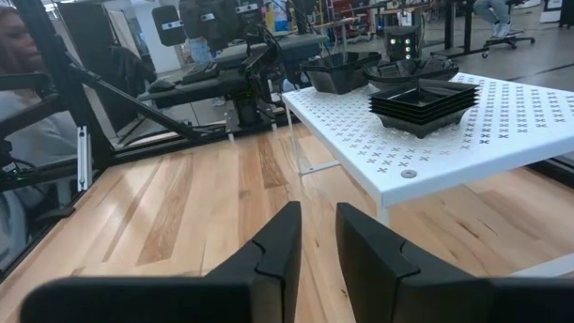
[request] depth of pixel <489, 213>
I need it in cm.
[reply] 34.3 centimetres
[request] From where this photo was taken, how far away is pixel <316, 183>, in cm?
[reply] 47.9 centimetres
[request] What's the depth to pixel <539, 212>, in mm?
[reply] 330 millimetres
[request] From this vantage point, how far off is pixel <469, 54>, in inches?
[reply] 177.8 inches
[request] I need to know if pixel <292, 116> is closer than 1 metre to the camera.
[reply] yes
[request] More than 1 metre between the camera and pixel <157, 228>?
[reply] no
